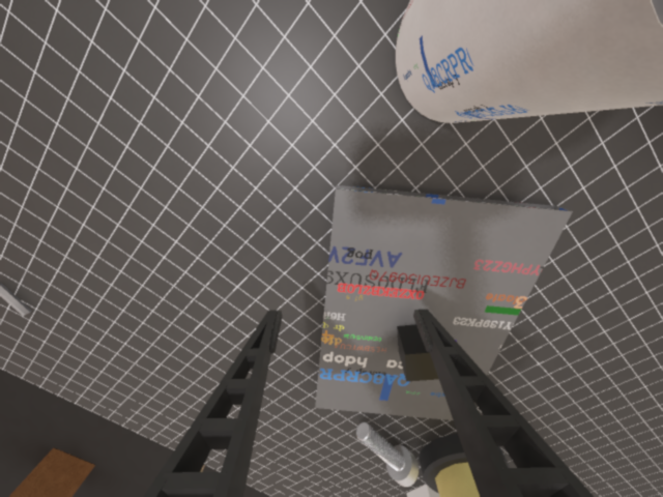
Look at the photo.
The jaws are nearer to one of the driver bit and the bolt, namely the bolt.
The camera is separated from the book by 16.4 centimetres.
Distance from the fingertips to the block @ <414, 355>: 6.5 centimetres.
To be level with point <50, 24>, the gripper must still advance 7.5 centimetres.
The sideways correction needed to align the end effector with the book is 5.2 centimetres to the right.
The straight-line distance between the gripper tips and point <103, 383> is 28.3 centimetres.
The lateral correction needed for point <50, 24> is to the left.
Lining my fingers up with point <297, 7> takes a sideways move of 2.4 centimetres to the left.
